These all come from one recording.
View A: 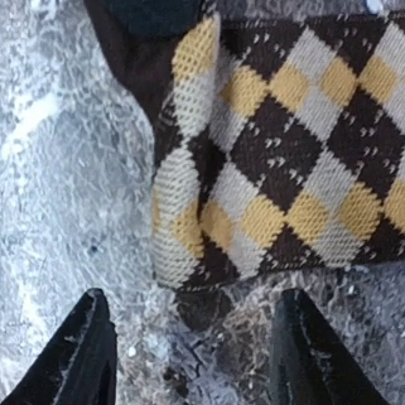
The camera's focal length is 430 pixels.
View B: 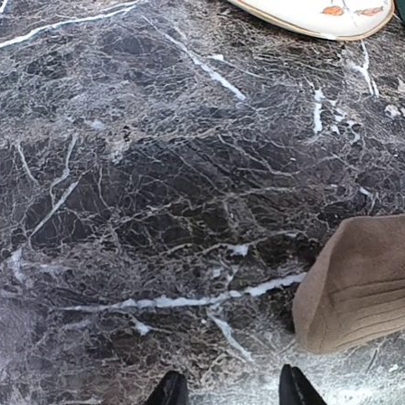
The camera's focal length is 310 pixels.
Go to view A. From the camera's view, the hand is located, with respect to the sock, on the left.
